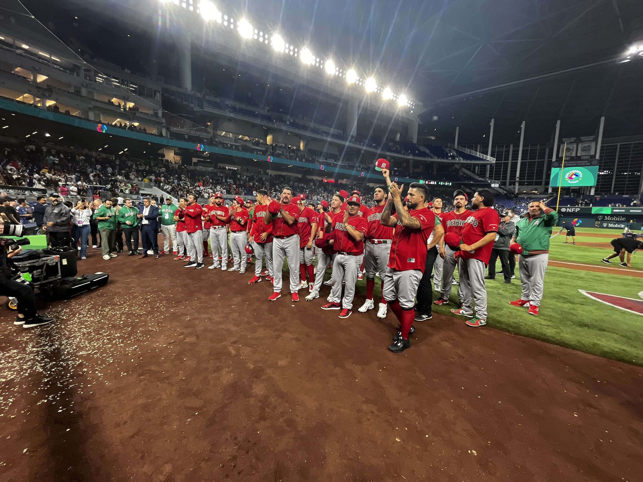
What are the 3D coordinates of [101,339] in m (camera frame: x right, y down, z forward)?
(-3.05, 1.36, 3.49)

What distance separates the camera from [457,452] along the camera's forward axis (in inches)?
77.8

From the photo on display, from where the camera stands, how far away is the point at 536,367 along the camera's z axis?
10.1 ft

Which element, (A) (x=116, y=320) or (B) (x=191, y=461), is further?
(A) (x=116, y=320)

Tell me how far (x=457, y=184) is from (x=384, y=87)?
21668 millimetres

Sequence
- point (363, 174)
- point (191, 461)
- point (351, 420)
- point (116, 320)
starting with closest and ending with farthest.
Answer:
point (191, 461), point (351, 420), point (116, 320), point (363, 174)

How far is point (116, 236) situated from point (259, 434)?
10154 millimetres

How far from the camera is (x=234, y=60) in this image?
2967cm

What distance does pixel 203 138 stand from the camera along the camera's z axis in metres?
27.7

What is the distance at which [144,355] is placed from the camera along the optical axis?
3141 mm

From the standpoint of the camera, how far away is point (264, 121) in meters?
33.3

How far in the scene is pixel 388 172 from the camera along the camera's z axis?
3.21 metres

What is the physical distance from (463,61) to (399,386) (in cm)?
4419

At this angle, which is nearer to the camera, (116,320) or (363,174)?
(116,320)

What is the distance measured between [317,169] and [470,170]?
33904 millimetres

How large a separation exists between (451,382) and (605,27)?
142 ft

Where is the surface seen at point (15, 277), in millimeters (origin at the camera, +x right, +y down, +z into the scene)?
(-4804, 579, 3945)

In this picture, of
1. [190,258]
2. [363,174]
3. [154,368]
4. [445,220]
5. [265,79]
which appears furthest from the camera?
[363,174]

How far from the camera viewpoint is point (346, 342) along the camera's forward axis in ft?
11.6

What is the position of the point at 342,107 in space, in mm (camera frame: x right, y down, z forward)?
(3393, -21658, 40875)

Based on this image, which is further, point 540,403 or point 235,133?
point 235,133

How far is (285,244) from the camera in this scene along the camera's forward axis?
16.8ft

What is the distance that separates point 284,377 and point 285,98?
140 ft
